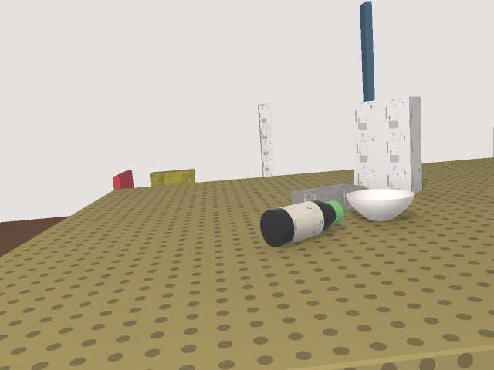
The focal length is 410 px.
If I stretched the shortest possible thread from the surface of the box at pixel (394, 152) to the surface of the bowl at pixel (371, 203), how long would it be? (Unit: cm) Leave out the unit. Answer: 13.8
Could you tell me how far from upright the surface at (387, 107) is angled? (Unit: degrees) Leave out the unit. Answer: 0
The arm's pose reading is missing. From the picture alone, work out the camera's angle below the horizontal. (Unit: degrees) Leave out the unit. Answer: 8
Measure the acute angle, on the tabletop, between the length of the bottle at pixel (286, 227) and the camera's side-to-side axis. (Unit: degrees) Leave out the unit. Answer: 37
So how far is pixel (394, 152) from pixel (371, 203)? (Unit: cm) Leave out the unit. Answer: 23.8
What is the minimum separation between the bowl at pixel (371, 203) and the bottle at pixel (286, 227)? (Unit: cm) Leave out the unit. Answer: 3.4
